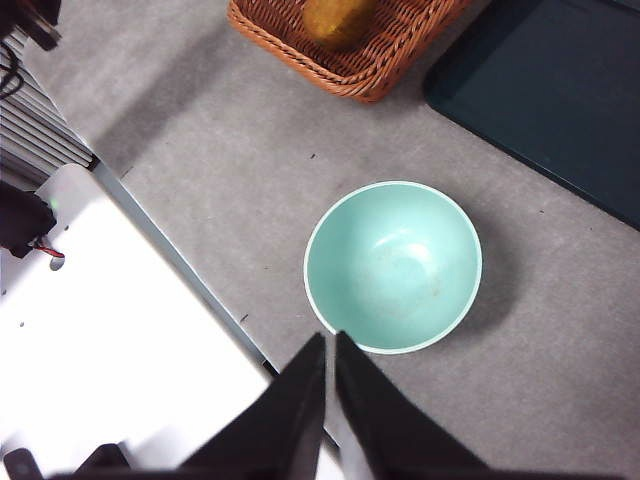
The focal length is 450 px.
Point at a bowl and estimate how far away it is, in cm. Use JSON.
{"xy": [394, 255], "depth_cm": 35.4}
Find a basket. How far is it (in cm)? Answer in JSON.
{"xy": [363, 74], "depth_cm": 34.8}
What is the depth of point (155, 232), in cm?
44.3
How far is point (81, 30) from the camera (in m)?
0.59
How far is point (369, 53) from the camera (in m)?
0.42
